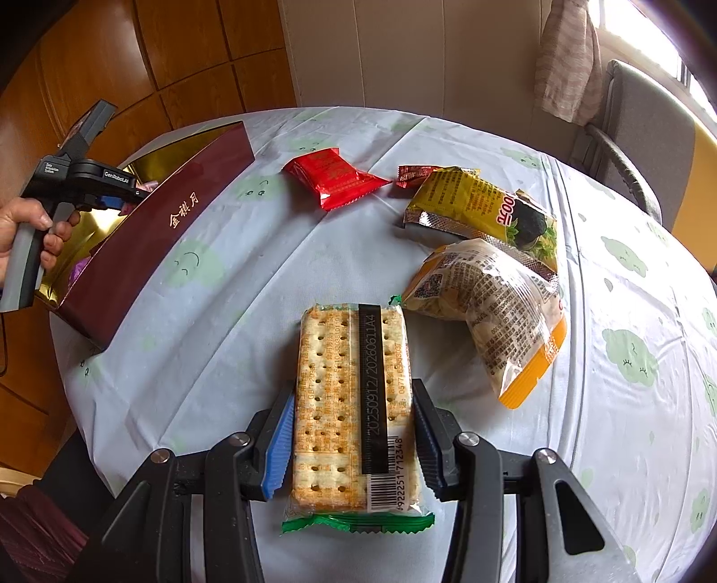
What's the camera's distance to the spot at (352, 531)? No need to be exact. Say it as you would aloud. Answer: Eight centimetres
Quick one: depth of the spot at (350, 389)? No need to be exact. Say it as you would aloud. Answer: Ten centimetres
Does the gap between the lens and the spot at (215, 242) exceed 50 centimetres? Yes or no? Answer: No
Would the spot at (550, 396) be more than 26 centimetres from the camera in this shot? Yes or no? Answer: No
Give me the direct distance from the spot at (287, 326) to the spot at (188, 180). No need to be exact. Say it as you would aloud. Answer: Seventeen centimetres
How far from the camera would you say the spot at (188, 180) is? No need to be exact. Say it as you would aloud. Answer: Nineteen centimetres
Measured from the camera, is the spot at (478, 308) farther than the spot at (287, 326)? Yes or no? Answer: No
